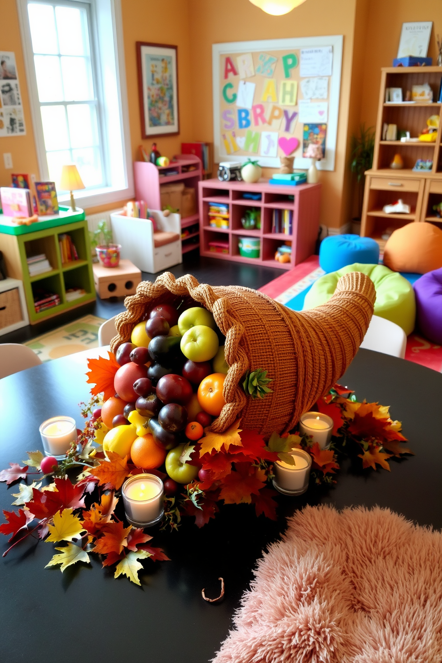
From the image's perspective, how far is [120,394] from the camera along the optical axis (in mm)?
960

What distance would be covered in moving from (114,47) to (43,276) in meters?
2.15

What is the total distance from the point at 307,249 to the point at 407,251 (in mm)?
1394

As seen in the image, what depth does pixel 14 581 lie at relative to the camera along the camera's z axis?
2.58 ft

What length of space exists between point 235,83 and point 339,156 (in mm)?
1285

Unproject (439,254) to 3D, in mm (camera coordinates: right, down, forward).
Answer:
(1496, -528, 3510)

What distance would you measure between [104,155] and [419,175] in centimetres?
281

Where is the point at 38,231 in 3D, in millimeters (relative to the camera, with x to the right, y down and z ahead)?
(-1213, -661, 3408)

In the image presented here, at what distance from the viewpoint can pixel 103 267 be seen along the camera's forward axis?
4.09 meters

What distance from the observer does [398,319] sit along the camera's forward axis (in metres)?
2.75

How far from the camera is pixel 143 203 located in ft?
14.8

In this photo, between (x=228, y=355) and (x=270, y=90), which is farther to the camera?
(x=270, y=90)

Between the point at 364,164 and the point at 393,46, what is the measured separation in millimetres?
1012

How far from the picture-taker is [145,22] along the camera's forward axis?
4.58 metres

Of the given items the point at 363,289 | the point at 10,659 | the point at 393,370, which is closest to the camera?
the point at 10,659

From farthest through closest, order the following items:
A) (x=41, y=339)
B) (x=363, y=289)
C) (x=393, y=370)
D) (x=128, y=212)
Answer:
(x=128, y=212), (x=41, y=339), (x=393, y=370), (x=363, y=289)

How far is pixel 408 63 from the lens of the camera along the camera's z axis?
13.9 ft

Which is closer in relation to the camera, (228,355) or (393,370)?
(228,355)

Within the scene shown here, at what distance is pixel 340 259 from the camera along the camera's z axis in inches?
148

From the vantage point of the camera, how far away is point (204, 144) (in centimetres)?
531

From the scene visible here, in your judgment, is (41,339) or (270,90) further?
(270,90)

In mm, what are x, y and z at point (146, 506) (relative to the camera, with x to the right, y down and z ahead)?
(-124, 291, 854)

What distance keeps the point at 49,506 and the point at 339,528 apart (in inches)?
19.4
